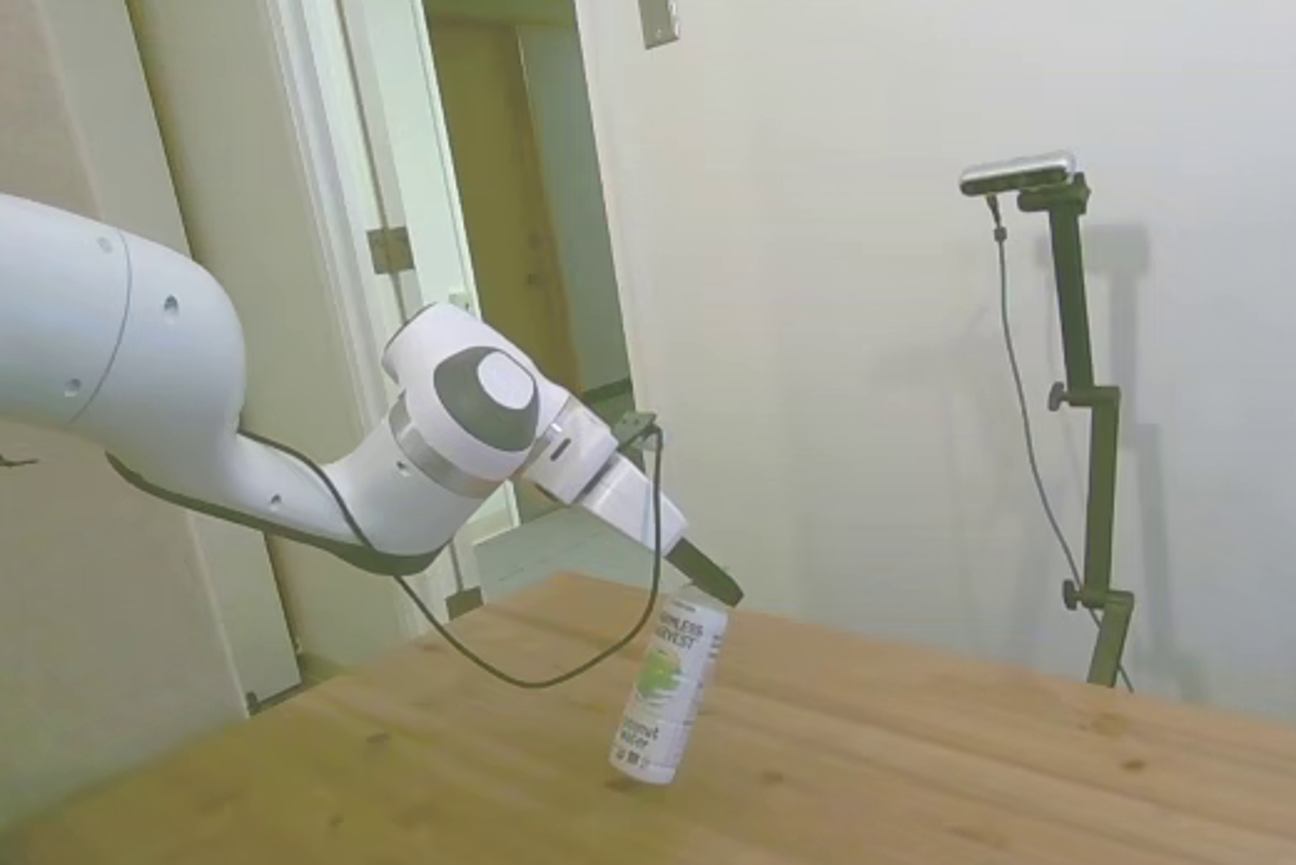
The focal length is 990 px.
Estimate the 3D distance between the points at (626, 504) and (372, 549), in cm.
18.5
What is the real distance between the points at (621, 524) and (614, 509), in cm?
1.2
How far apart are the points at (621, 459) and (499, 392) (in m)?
0.109
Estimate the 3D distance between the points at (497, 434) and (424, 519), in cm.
8.6
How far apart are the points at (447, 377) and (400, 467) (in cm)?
7.1
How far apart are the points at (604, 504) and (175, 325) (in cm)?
32.1
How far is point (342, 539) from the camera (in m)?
0.695
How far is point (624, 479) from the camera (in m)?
0.738
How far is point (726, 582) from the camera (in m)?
0.840
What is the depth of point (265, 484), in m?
0.634
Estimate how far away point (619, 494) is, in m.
0.736
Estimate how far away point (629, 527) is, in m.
0.736
